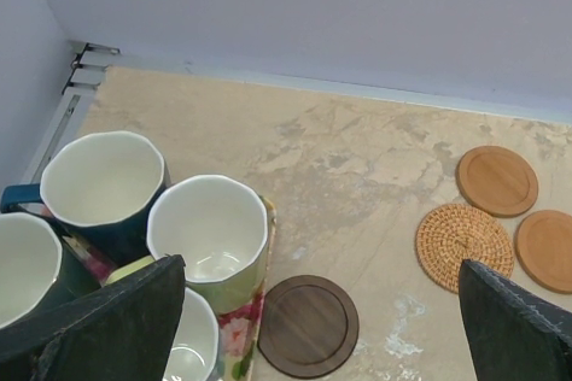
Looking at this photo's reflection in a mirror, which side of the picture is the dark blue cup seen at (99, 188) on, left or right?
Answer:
right
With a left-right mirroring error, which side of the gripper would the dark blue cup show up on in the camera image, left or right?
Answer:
right
